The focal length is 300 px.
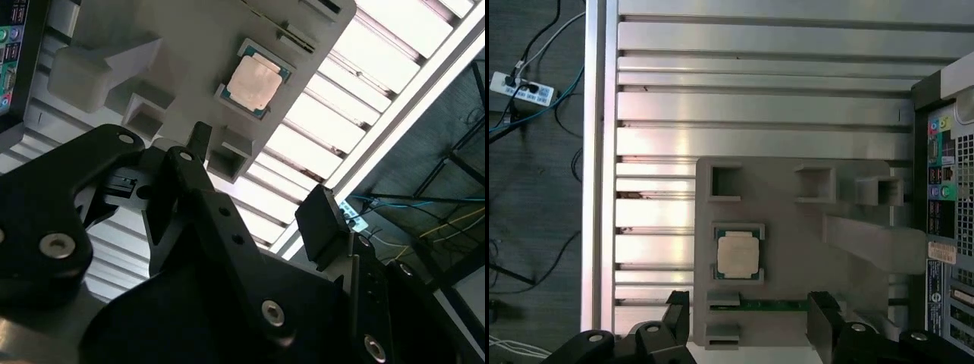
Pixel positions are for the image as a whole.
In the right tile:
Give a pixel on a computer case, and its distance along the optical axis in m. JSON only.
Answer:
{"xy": [943, 189], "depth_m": 0.301}

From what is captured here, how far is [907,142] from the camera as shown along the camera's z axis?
34.1 cm

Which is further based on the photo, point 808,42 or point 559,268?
point 559,268

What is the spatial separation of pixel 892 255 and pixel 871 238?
1.01 inches

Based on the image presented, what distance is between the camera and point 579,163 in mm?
1143

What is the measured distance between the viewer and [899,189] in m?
0.295

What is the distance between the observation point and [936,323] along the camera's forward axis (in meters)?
0.322

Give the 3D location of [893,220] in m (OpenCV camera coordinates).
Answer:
(0.185, 0.039, 0.340)

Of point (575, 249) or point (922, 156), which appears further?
point (575, 249)

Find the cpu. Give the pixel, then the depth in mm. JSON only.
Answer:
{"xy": [739, 254], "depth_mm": 313}

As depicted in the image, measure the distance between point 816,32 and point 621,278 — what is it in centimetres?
35.3

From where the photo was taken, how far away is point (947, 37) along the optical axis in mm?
343

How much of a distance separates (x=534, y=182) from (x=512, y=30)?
0.594 meters

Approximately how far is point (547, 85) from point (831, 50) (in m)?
1.172

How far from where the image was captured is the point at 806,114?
0.338 m

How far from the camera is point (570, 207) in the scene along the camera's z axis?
1.143 metres

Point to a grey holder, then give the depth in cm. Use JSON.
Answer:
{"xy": [792, 227], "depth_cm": 33.0}

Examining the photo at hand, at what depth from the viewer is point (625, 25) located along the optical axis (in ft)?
1.092

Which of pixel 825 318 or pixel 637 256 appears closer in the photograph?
pixel 825 318

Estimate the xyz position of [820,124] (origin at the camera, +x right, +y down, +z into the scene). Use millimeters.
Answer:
(101, -69, 340)
